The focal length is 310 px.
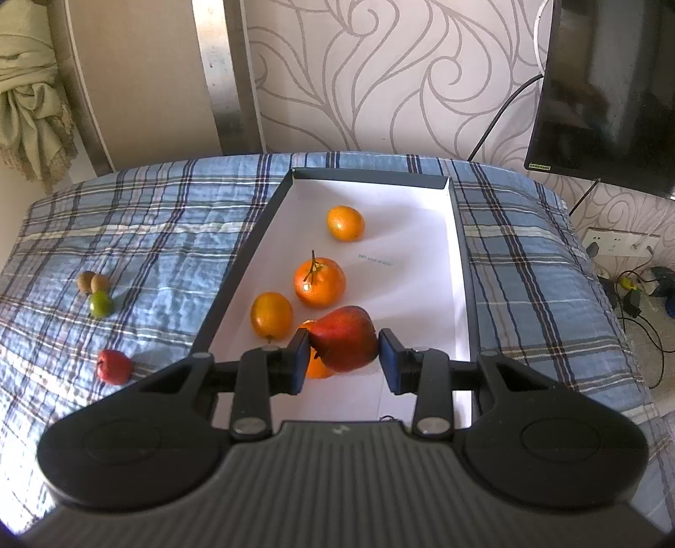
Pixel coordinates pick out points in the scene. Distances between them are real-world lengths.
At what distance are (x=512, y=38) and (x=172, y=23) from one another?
20.77 inches

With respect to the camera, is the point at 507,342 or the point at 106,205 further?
the point at 106,205

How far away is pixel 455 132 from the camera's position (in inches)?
19.14

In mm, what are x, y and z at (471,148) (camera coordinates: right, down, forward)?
(229, -198, 503)

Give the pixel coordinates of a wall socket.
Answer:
(616, 245)

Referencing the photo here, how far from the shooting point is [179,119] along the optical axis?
0.44 meters

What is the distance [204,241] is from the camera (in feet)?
1.02

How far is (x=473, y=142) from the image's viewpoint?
49.4 cm

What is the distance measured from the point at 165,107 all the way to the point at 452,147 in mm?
505

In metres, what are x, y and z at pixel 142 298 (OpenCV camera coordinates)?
(-0.193, 0.038, 0.257)

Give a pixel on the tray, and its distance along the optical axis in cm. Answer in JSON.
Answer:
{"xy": [236, 278], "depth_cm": 22.9}

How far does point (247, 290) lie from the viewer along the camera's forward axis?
0.24 metres

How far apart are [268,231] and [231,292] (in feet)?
0.26

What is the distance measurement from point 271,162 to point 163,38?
0.978 ft

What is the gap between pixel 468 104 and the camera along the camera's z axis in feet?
1.46

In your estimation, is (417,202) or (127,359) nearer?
(127,359)

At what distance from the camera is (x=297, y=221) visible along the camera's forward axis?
0.31 meters

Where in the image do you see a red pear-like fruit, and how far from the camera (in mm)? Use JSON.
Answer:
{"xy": [346, 339], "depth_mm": 124}

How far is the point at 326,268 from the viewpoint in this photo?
228mm

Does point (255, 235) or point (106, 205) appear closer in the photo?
point (255, 235)
